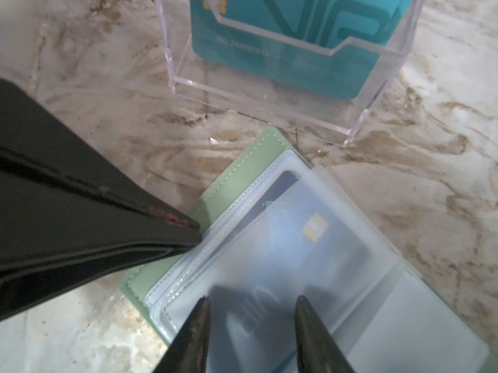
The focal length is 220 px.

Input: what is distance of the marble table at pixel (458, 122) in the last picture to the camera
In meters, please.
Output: 0.127 m.
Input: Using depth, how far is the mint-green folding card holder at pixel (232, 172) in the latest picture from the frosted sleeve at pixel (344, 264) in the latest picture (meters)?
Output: 0.065 m.
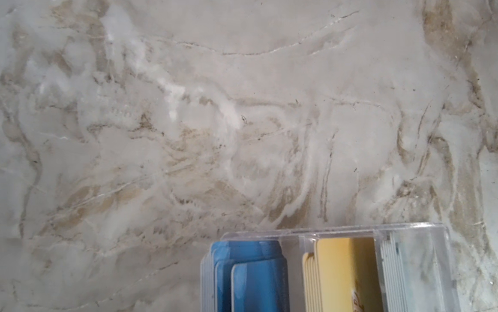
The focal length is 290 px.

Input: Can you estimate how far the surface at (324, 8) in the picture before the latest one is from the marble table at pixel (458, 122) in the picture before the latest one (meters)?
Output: 0.103 m.
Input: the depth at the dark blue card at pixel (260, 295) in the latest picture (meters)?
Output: 0.100 m.
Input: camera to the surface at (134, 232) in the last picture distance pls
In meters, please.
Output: 0.190 m.
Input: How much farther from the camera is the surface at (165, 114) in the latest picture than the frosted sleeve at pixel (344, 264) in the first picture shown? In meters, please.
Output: 0.111 m.
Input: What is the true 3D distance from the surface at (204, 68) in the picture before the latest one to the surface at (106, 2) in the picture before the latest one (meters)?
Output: 0.075 m.
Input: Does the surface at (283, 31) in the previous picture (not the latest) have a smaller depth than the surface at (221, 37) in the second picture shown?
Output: Yes.
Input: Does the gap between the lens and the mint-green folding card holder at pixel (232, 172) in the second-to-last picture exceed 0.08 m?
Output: Yes.
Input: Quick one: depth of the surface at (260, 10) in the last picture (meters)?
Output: 0.223 m.
